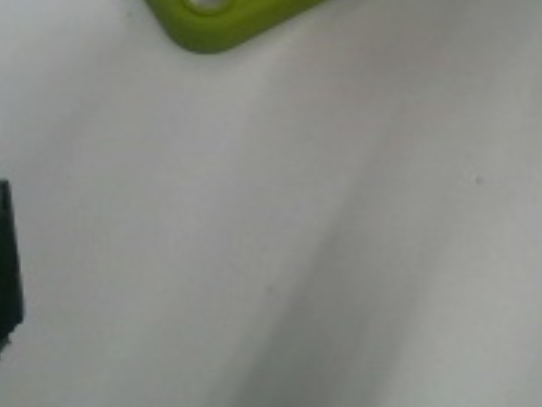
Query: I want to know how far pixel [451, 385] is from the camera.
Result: Roughly 16.9 cm
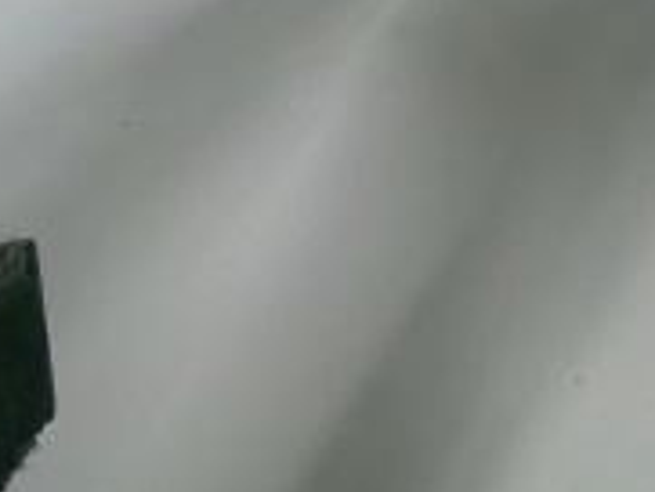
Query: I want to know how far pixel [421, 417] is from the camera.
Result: Roughly 17.4 cm
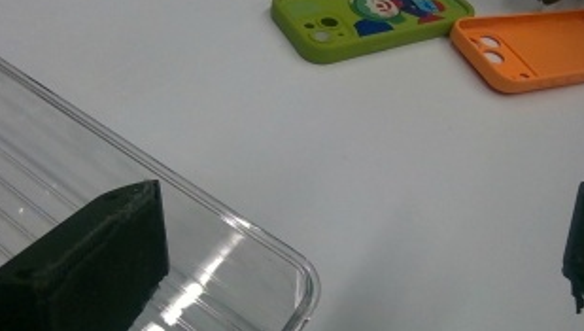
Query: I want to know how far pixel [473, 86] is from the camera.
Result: Roughly 26.9 cm
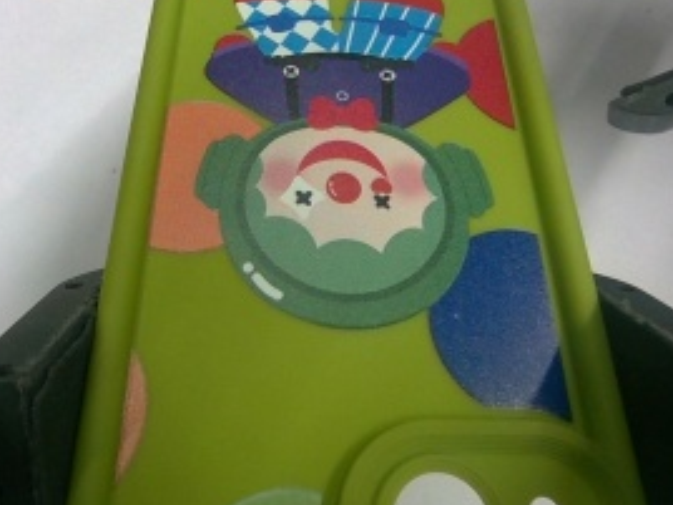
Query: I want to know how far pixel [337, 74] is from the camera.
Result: Roughly 9.0 cm
